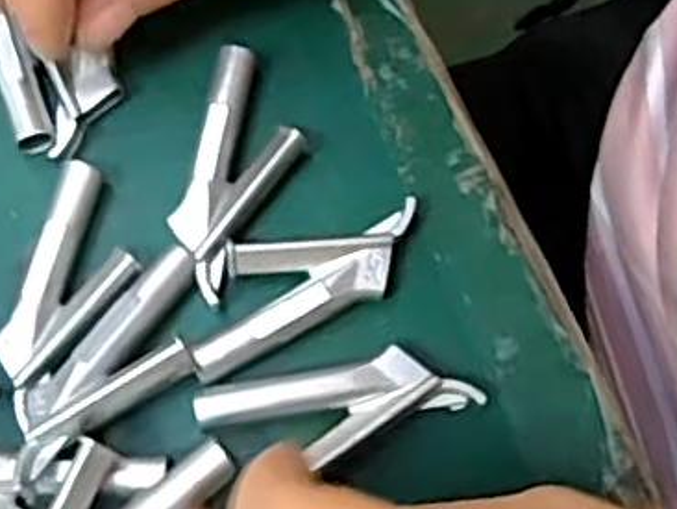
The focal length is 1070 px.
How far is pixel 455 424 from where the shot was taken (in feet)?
0.832

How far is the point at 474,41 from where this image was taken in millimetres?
949

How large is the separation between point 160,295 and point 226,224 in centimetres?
2.3

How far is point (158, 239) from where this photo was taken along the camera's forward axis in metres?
0.264

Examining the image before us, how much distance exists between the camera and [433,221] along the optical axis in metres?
0.267

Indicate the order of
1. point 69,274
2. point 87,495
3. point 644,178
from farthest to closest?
point 644,178 → point 69,274 → point 87,495

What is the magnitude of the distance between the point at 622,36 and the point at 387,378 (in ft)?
0.597

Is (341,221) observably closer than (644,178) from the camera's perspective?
Yes

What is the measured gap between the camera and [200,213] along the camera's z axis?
0.258 m

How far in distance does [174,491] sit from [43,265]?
6.3 cm

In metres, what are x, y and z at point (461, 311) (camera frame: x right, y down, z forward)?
(0.030, 0.014, 0.262)

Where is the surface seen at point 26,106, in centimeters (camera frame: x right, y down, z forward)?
(-7.9, -3.7, 26.6)

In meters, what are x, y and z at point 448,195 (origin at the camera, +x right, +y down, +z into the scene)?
(0.028, -0.015, 0.269)

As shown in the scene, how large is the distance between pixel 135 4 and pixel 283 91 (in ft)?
0.156

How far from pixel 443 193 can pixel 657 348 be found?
0.098 meters

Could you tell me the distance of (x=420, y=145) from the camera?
0.272m

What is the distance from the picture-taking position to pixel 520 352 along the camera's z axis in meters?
0.259

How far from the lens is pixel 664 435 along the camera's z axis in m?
0.326

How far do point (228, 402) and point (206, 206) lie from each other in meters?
0.048

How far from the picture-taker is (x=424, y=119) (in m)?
0.275

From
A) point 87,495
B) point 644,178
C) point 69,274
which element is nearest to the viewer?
point 87,495

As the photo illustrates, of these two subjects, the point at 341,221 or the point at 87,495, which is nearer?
the point at 87,495
